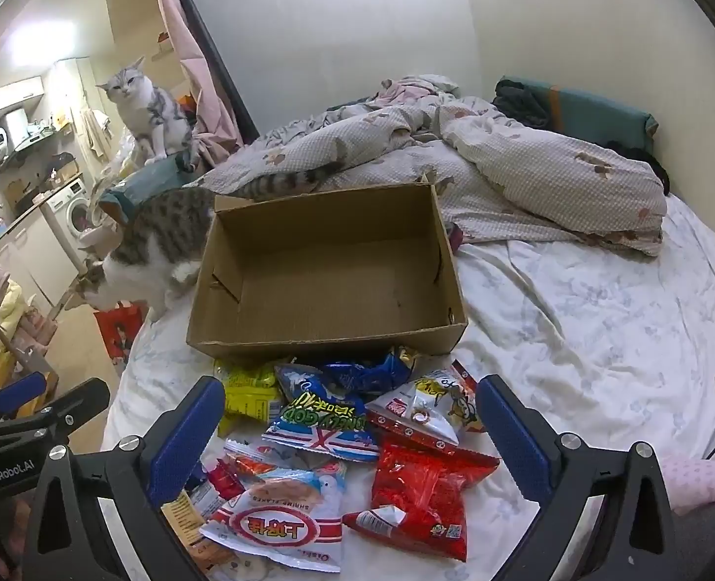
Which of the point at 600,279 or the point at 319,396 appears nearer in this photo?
the point at 319,396

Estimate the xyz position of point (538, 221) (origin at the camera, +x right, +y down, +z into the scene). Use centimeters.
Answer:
(32.2, -12.3, 46.0)

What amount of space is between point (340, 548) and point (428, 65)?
1.943 m

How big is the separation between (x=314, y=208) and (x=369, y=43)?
151.5 centimetres

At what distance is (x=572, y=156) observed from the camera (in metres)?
0.378

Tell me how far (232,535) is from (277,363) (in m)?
0.180

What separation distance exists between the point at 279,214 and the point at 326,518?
0.343 m

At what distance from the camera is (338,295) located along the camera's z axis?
396 millimetres

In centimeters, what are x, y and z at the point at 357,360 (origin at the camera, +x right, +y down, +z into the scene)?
(0.1, 6.9, 29.1)

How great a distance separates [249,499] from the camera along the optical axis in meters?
0.183

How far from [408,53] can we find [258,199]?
4.709ft

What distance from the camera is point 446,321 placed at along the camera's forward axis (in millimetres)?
330

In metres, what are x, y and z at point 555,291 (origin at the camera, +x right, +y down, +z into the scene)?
(0.269, 0.002, 0.348)

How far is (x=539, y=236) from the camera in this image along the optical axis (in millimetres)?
436

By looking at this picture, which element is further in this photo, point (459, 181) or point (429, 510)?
point (459, 181)

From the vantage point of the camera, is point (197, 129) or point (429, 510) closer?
point (429, 510)

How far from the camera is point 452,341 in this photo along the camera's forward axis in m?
0.298

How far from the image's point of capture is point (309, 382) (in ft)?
0.841

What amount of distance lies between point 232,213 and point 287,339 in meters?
0.178

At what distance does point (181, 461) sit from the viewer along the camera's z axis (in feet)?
0.219

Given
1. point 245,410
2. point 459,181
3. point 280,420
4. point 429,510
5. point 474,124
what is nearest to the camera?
point 429,510

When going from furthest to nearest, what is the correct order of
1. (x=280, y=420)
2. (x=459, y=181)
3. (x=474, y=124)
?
(x=474, y=124)
(x=459, y=181)
(x=280, y=420)

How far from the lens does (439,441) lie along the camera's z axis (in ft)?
0.699
